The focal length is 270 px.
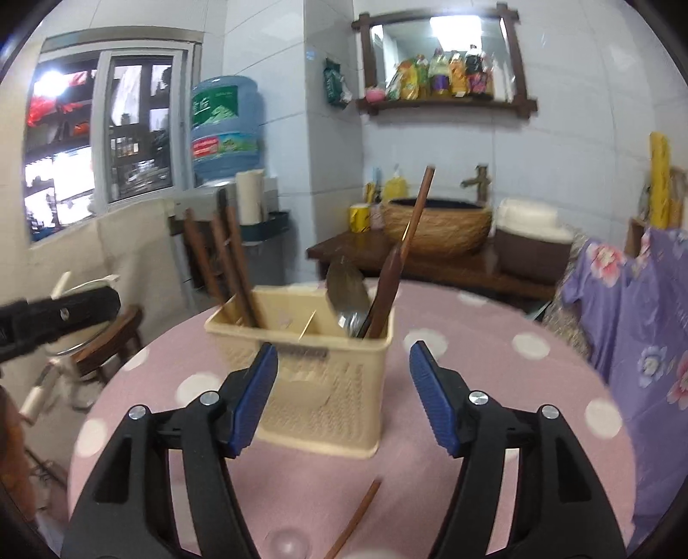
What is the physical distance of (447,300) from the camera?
51.3 centimetres

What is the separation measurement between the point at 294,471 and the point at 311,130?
0.929m

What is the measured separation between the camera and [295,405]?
20.2cm

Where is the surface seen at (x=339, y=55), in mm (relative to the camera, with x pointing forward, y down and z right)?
(824, -942, -15)

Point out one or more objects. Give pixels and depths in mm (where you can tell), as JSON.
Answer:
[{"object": "rice cooker", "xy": [533, 241], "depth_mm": 498}, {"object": "beige plastic utensil basket", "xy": [327, 387], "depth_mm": 182}, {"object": "wooden ladle", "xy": [398, 262], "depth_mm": 192}, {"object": "pink polka-dot round table", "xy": [516, 387], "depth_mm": 276}, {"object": "metal spoon", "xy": [346, 297], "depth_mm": 224}, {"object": "purple floral cloth", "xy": [637, 327]}]

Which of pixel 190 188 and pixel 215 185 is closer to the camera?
pixel 215 185

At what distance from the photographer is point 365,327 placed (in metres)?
0.209

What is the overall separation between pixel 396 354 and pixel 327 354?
0.767 ft

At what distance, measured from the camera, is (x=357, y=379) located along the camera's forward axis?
0.173m

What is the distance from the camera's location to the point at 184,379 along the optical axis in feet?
1.057

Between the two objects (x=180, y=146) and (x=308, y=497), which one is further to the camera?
(x=180, y=146)

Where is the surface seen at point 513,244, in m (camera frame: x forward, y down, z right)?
(0.544, -0.082, 0.415)

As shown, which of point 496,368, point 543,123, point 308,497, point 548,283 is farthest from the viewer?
point 543,123

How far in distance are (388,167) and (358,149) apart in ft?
0.512

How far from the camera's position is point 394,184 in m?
1.050

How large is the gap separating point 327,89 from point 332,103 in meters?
0.062

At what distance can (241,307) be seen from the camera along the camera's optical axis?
22.7 centimetres

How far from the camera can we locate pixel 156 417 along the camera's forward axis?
0.062 metres
